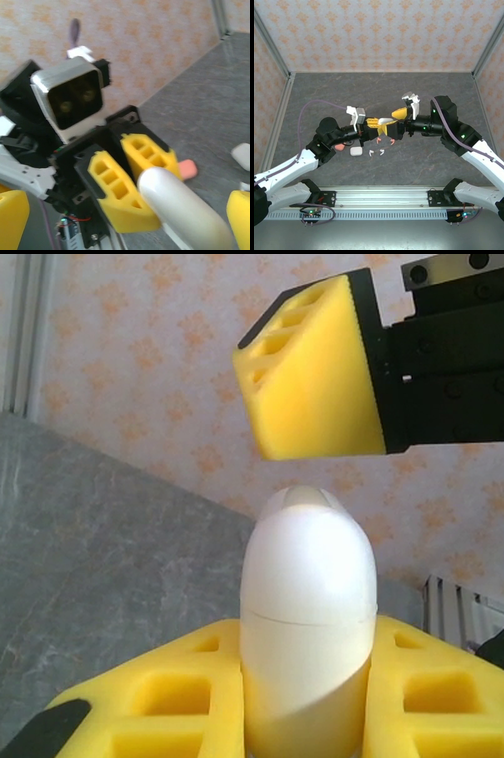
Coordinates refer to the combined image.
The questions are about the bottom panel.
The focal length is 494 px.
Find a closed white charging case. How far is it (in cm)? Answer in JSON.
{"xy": [309, 602], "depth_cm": 6.7}
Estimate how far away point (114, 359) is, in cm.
76.7
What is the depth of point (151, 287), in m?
0.716
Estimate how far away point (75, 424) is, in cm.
82.1
